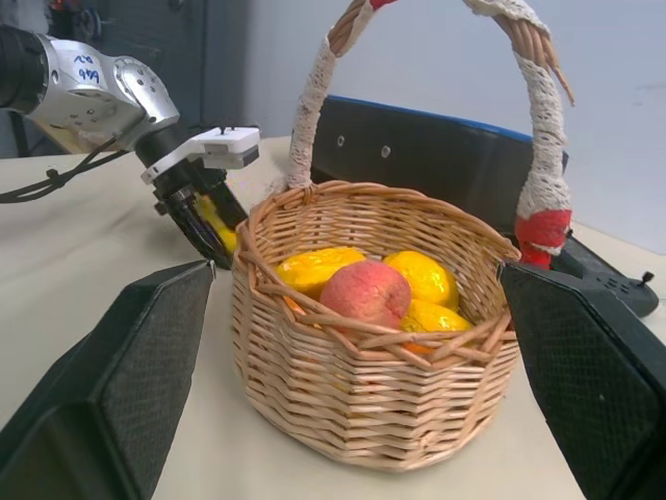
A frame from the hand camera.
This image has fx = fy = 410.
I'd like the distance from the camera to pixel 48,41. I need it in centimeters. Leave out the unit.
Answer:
29.9
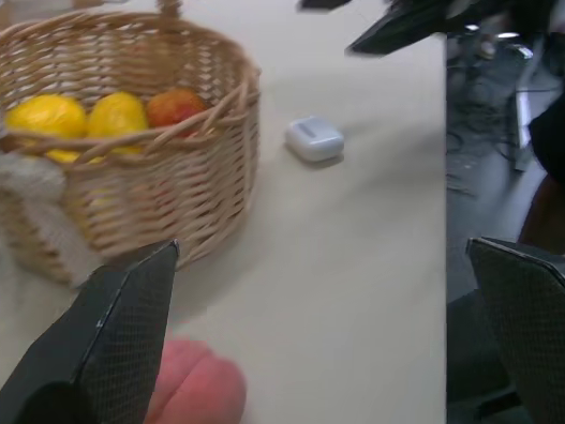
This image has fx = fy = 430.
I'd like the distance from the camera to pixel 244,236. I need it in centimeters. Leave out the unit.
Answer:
30.5
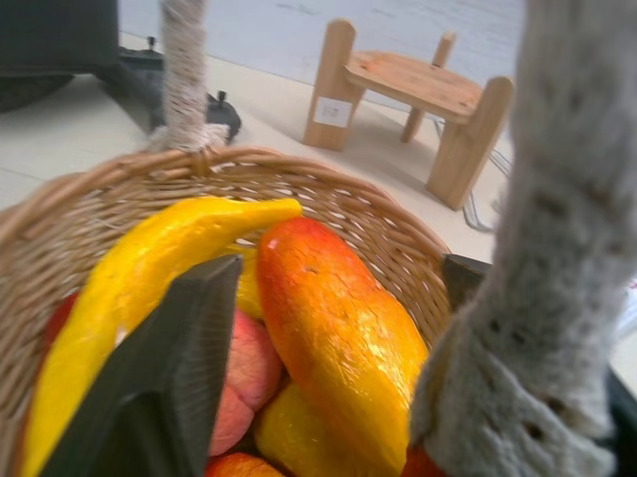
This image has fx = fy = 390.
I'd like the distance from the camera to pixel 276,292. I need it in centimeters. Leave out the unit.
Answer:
15.2
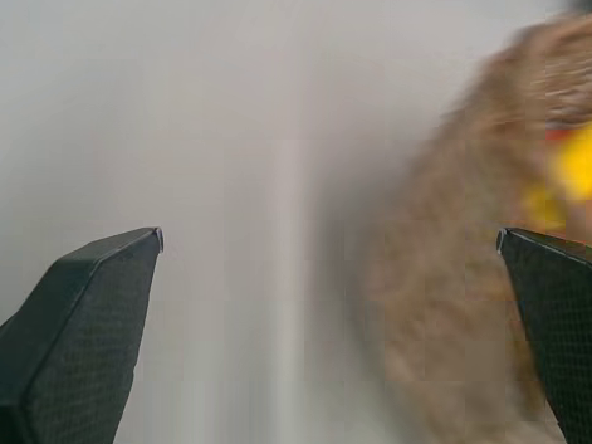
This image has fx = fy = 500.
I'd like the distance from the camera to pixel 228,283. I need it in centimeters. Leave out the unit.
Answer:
19.5
